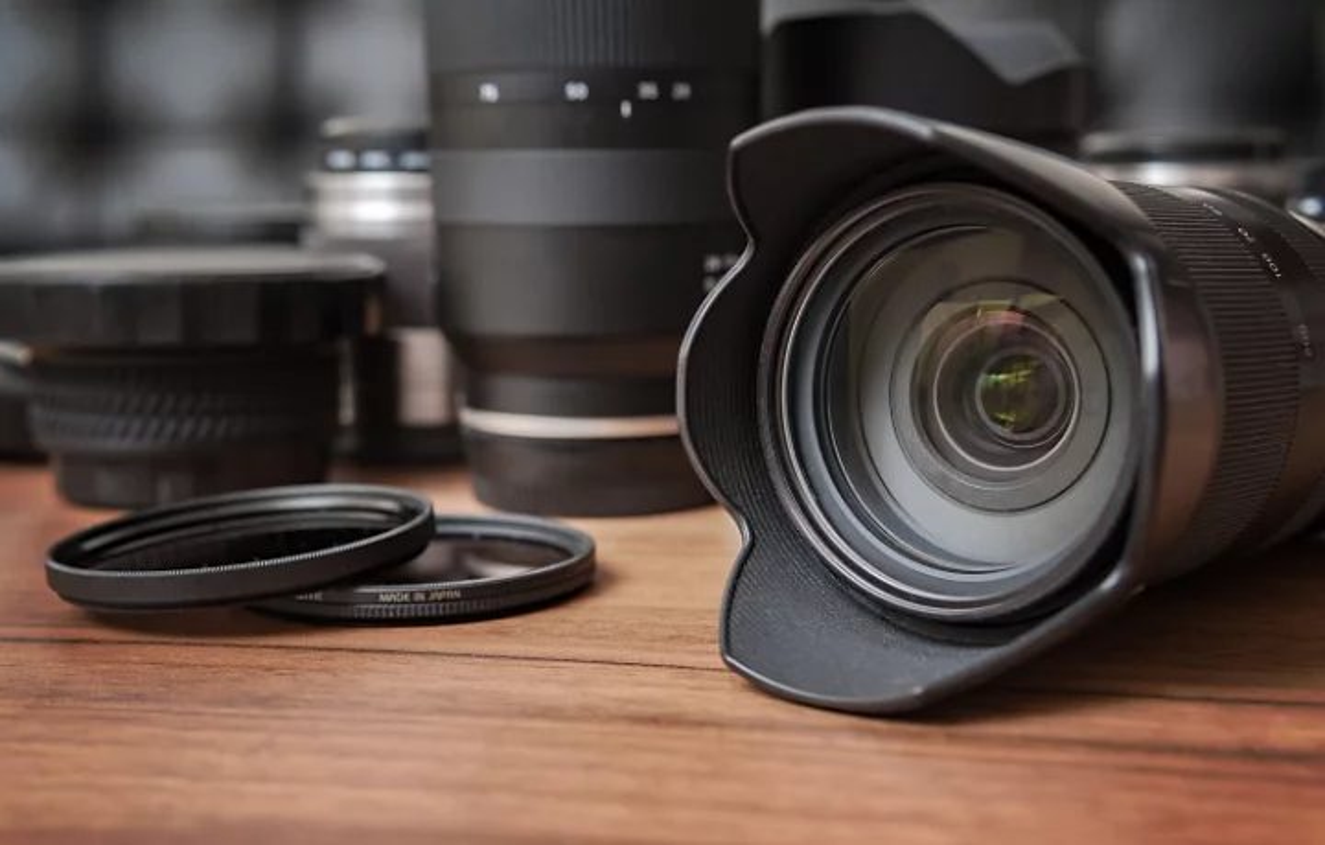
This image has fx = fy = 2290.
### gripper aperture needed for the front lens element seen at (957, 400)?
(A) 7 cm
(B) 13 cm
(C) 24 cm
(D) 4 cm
(A)

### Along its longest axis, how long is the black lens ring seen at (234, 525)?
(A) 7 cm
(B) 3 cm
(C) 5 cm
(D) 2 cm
(A)

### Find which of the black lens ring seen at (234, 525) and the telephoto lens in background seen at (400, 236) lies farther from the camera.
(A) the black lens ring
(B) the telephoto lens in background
(B)

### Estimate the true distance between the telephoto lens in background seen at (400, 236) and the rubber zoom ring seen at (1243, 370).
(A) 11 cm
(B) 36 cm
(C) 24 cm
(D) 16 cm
(C)

